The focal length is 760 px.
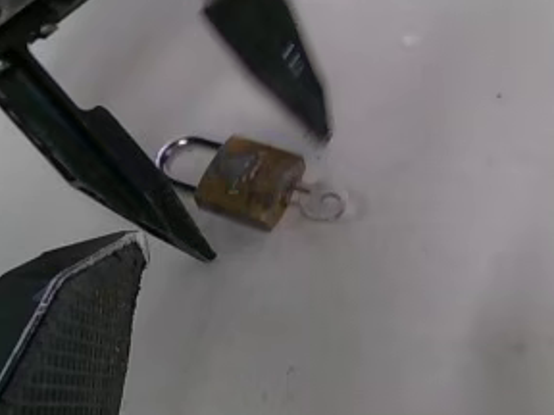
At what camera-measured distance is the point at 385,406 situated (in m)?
0.166

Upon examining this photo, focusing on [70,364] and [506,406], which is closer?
[70,364]

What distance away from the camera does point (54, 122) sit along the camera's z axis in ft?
0.546

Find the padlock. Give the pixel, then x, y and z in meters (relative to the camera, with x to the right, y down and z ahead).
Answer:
(258, 185), at (-0.005, -0.006, 0.201)

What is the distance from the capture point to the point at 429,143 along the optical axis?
0.668ft

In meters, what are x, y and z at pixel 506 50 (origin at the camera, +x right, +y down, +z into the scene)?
(0.066, -0.045, 0.218)

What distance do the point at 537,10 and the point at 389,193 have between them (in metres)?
0.079

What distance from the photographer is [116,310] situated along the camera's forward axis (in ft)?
0.298

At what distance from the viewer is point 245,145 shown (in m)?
0.208

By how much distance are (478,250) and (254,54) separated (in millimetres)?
73

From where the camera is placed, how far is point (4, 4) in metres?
0.148

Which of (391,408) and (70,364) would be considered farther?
(391,408)

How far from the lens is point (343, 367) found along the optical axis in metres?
0.173

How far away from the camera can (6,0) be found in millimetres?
148

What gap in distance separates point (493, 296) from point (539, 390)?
25mm

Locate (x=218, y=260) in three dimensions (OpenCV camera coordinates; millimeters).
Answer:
(-15, 13, 193)
